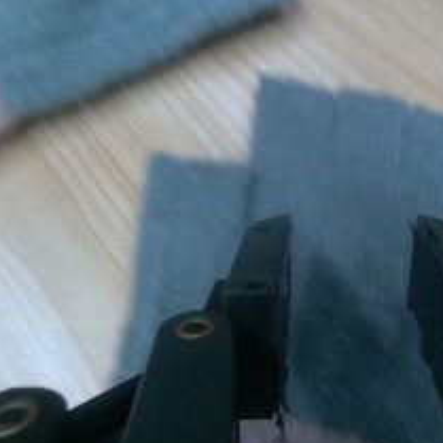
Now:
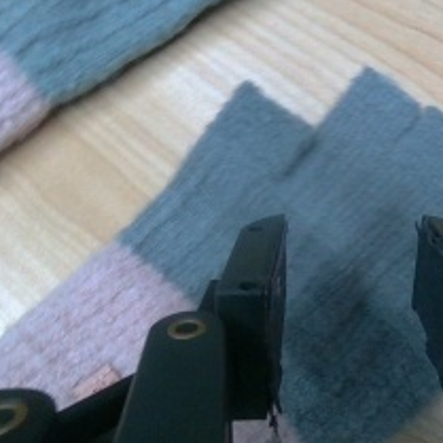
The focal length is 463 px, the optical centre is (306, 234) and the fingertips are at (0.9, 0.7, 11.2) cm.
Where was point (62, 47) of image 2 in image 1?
[42, 57]
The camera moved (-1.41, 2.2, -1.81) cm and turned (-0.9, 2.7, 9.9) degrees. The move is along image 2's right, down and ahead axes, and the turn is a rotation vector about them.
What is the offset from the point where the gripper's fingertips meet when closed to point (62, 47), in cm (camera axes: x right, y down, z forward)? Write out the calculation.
In image 1: (42, 57)
Lens distortion: small
Corrected for the turn = (42, 57) rotated by (0.9, -2.7, -9.9) degrees = (-18, 95)
Shift in x = -18 - 62 = -80 px
Pixels from centre = -18 - 306 = -324 px
Depth = (focal length * move right - pixels from centre * move ahead) / shift = (463 * (-1.41) - (-324) * (-1.81)) / (-80) = (-652.83 - 586.44) / (-80) = -1239.27 / (-80) = 15.5 cm
Right of the camera = (x - centre x) * depth / focal length = (62 - 306) * 15.5 / 463 = -8.2 cm
Down from the camera = (y - centre y) * depth / focal length = (47 - 234) * 15.5 / 463 = -6.3 cm
From the fingertips = (right, down, depth) - fingertips = (-8.2, -6.3, 15.5) - (0.9, 0.7, 11.2) = (-9.1, -7.0, 4.3) cm
Is that point where the fingertips would close? no
